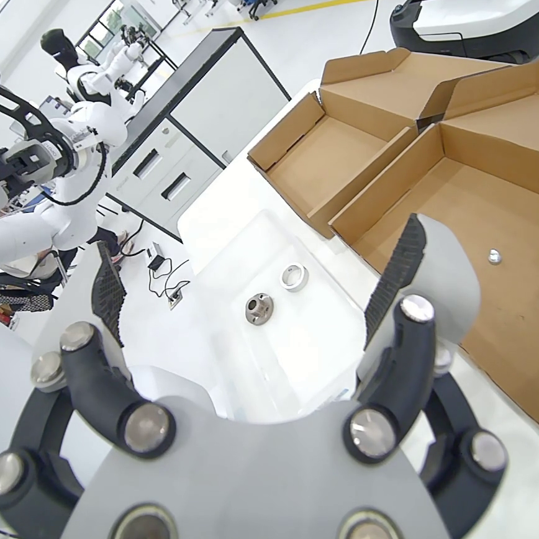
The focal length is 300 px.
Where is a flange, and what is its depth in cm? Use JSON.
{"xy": [259, 307], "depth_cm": 50.1}
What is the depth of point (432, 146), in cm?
43.5
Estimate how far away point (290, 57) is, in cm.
287.2
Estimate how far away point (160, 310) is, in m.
2.092
